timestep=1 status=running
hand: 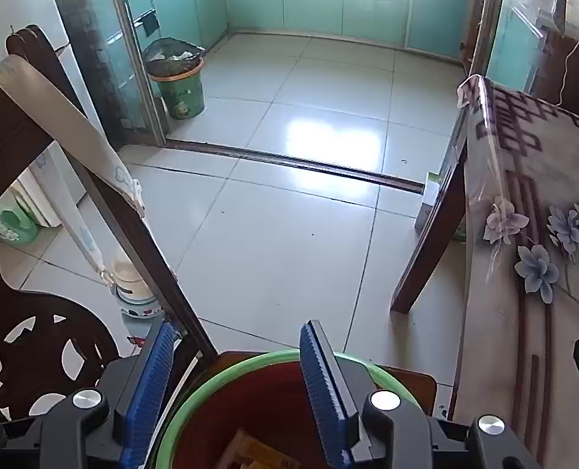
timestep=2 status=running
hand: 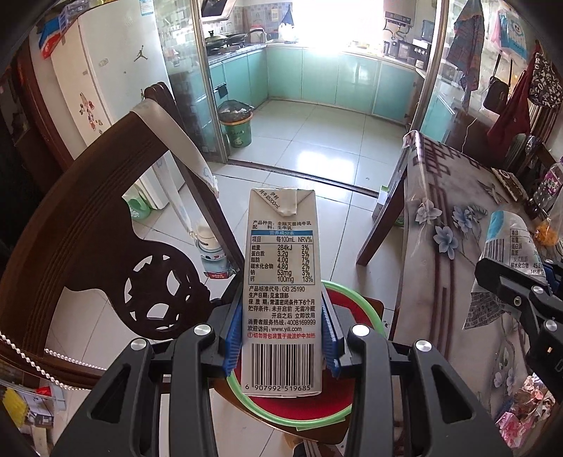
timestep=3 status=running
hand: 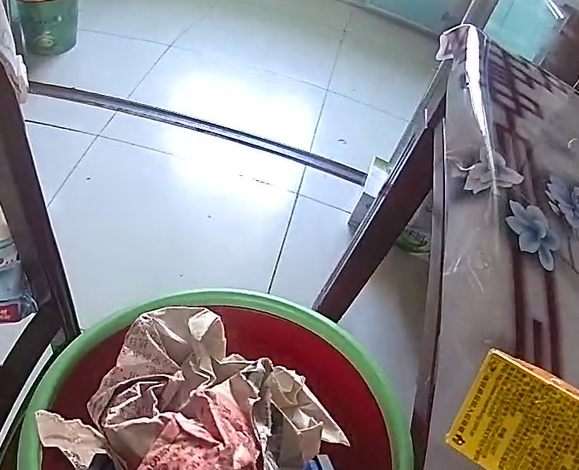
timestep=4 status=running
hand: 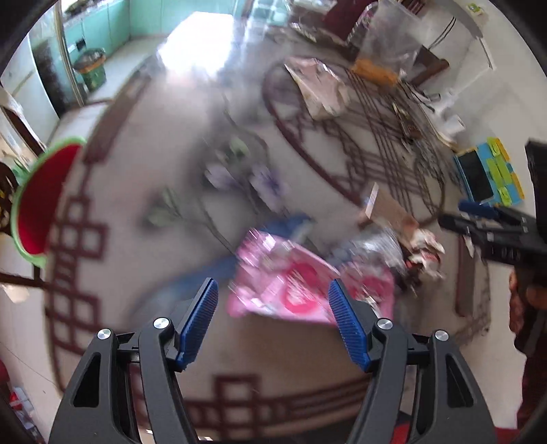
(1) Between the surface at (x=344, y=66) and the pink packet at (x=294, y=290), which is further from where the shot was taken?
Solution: the surface at (x=344, y=66)
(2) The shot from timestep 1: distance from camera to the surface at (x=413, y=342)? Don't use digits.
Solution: one hundred two centimetres
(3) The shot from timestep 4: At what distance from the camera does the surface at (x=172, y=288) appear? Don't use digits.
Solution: sixteen centimetres
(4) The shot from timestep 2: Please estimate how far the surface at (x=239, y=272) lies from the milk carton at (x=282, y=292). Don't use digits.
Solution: forty-six centimetres
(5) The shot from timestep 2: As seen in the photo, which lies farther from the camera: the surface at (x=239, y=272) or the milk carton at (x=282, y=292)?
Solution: the surface at (x=239, y=272)
